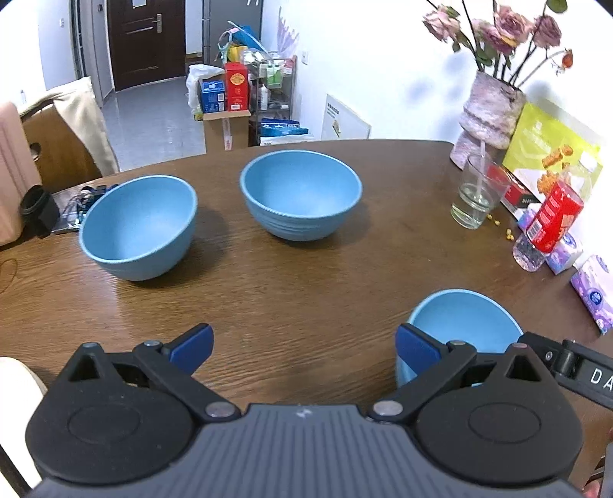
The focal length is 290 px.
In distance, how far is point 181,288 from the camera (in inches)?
12.23

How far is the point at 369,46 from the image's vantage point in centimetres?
92.7

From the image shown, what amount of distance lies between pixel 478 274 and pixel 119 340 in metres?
0.481

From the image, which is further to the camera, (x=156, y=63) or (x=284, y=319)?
(x=156, y=63)

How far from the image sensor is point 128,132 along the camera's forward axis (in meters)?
2.222

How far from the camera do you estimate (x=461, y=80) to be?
0.607 metres

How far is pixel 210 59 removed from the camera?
2206mm

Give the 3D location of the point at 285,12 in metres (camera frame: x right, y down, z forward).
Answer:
(-0.156, -1.816, 1.558)

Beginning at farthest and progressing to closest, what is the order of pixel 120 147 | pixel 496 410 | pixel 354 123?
pixel 120 147, pixel 354 123, pixel 496 410

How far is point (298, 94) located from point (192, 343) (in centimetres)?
196.5

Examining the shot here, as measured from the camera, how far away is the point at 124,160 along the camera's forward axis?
1.878 metres

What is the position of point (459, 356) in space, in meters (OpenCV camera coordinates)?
(0.052, 0.034, 0.083)

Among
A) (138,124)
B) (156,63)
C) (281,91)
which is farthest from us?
(156,63)

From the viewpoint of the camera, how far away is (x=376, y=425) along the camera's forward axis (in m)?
0.055

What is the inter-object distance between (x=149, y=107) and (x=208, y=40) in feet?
3.784

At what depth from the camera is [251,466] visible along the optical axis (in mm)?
42

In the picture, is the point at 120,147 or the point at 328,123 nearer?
the point at 328,123

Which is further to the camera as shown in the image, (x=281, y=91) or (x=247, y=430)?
(x=281, y=91)

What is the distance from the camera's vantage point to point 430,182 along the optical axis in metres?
0.528

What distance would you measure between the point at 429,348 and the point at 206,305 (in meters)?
0.254

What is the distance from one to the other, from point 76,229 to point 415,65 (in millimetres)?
1023

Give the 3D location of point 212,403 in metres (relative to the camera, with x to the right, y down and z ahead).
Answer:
(-0.023, 0.037, 0.062)

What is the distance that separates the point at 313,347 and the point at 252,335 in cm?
6.4
